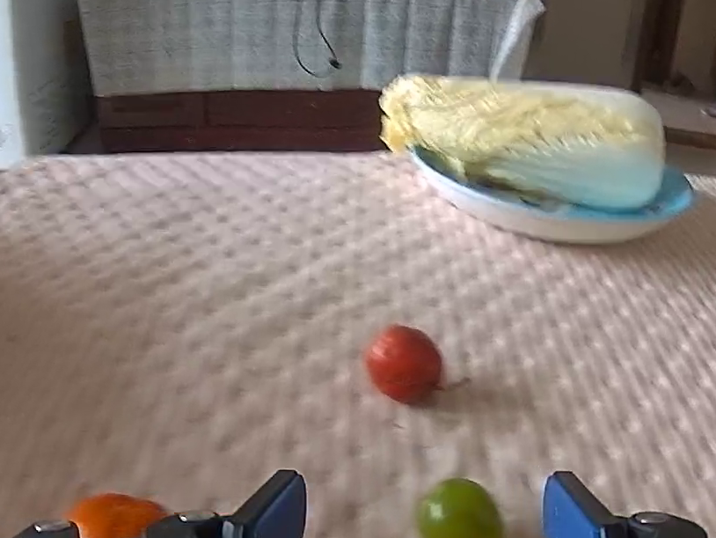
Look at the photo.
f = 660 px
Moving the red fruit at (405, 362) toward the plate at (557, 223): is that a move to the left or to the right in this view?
right
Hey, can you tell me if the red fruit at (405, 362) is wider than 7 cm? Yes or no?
no
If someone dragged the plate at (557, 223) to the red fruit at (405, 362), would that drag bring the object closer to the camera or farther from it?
closer
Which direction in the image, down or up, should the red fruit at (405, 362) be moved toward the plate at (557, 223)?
up
